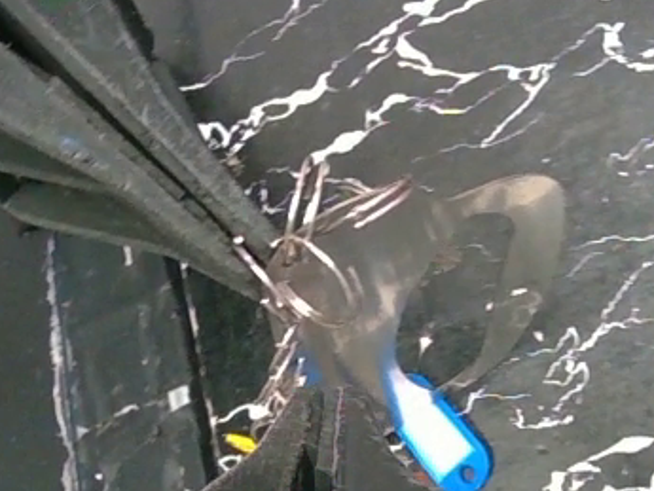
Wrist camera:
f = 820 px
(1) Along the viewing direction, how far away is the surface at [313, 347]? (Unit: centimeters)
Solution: 17.8 cm.
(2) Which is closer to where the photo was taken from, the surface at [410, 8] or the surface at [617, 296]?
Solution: The surface at [617, 296].
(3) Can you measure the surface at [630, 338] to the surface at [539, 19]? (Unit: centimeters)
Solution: 13.6 cm.
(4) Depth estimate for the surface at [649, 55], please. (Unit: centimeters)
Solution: 30.3 cm.
